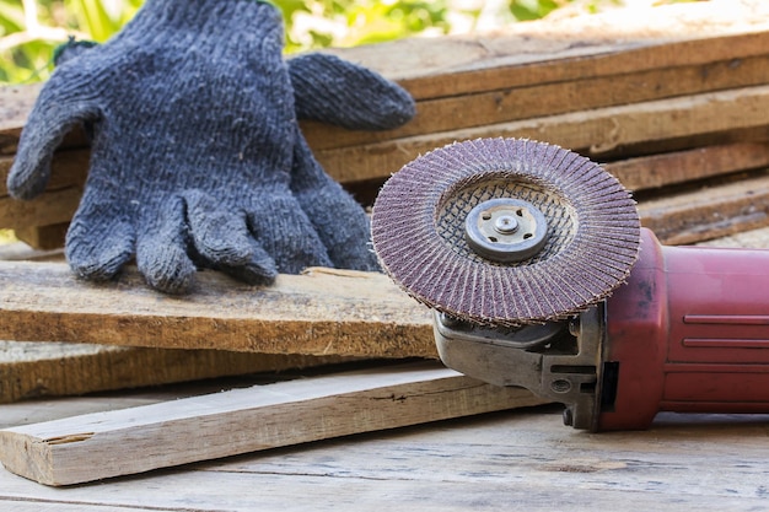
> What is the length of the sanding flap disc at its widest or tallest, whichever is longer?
0.101 m
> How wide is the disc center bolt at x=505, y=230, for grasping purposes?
0.031 m
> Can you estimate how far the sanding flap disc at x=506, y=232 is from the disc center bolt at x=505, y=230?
0.001 m
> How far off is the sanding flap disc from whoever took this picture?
0.600 m
